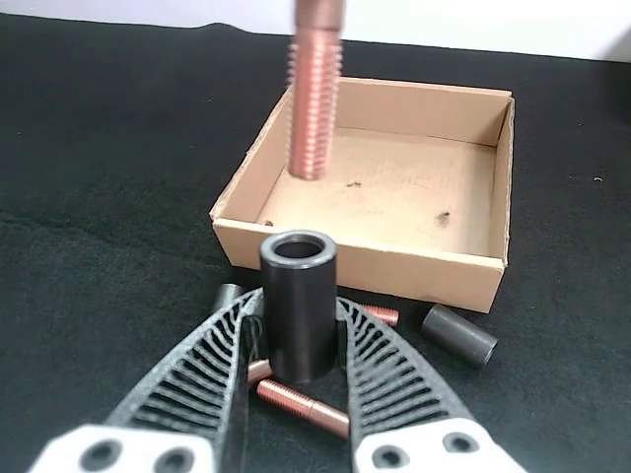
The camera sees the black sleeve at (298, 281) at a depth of 11 cm.
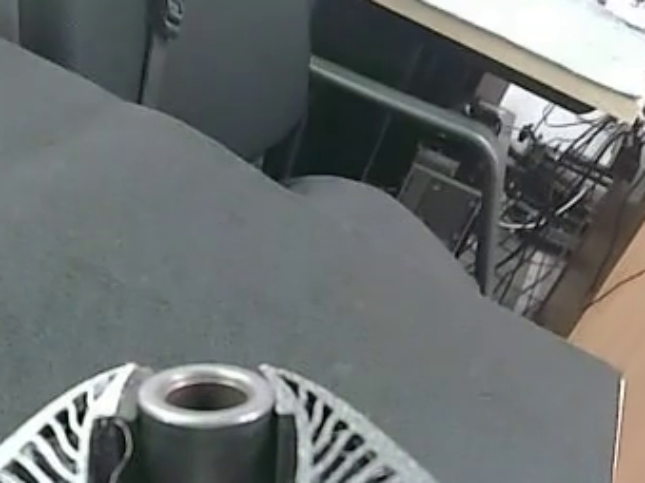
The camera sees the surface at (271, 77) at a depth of 95 cm.
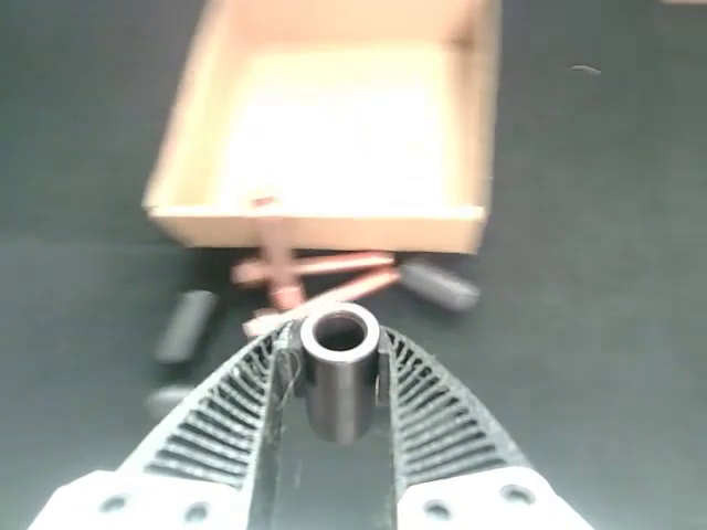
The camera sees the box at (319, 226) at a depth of 24 cm.
